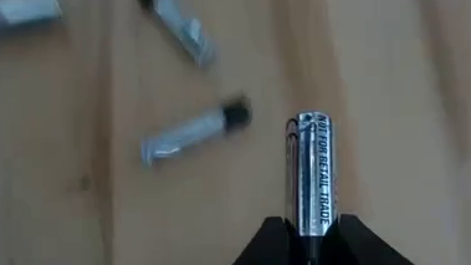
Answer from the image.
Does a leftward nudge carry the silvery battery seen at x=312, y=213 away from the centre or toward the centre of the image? toward the centre
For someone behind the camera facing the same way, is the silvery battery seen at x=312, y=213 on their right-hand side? yes
